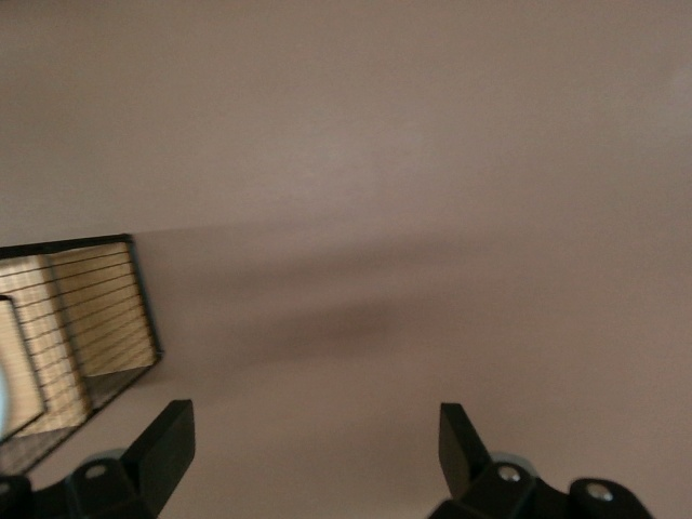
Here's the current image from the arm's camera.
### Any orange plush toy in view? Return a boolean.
false

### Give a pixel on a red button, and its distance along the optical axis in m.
There isn't a red button in this view.

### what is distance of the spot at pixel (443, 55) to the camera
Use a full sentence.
The range from the camera to the spot at pixel (443, 55) is 0.476m.

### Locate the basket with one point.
(103, 324)

